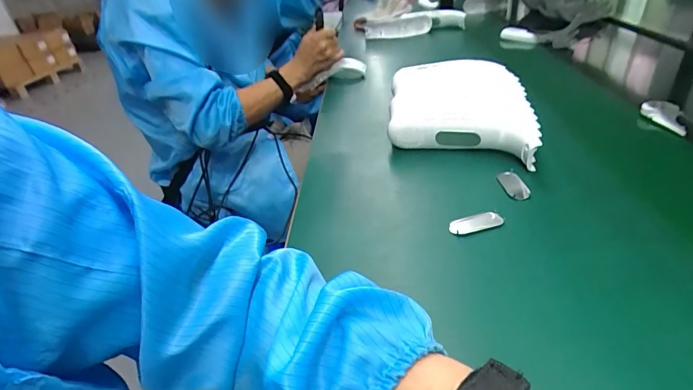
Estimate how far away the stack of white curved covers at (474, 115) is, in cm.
62.2
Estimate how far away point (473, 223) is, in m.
0.41
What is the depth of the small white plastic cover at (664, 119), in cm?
58.6
